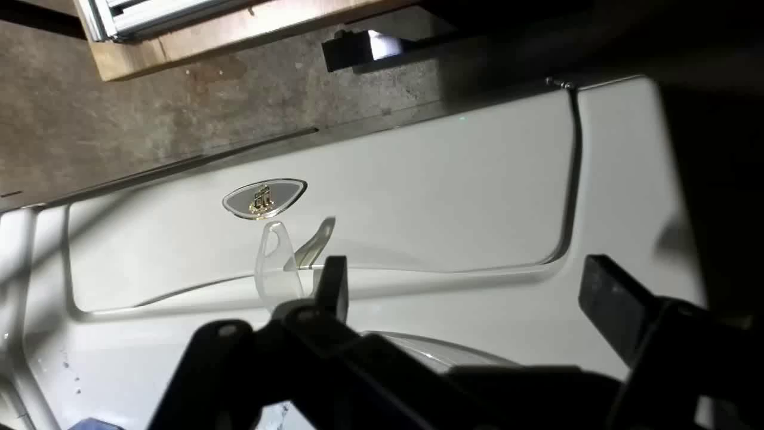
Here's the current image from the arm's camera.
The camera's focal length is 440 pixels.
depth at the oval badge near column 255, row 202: 42 cm
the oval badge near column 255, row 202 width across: 4 cm
